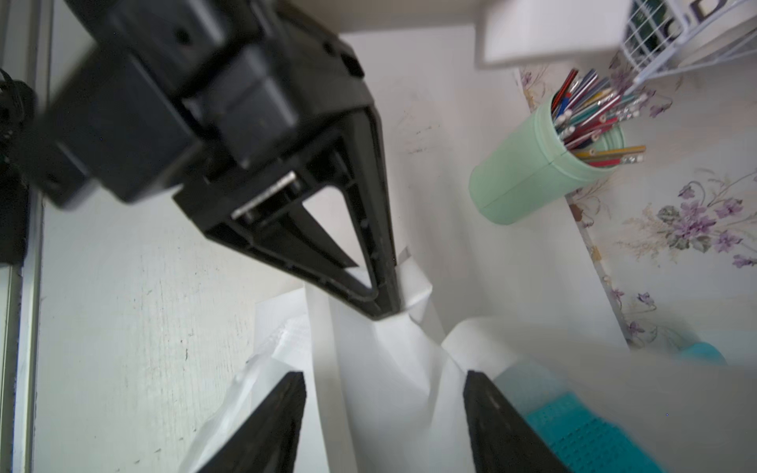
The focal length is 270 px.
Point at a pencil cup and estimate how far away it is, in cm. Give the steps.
Position in the image: (532, 171)
Opposite edges: (502, 141), (556, 198)
Span in the image = sqrt((556 - 502)^2 + (198 - 141)^2) = 79 px
Real span ≈ 9.7 cm
Distance = focal length * real span / span in the image = 270 * 9.7 / 79 = 33.2 cm
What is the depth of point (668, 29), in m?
0.226
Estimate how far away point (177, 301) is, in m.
0.286
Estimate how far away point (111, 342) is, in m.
0.263
